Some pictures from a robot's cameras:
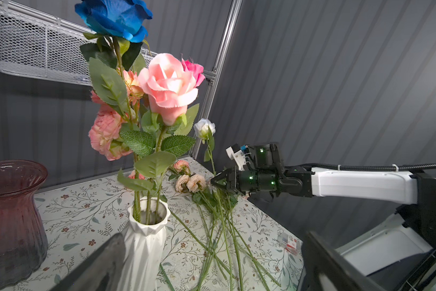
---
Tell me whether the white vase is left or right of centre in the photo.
Left
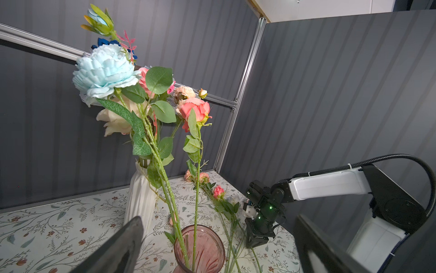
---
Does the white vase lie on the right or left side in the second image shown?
Left
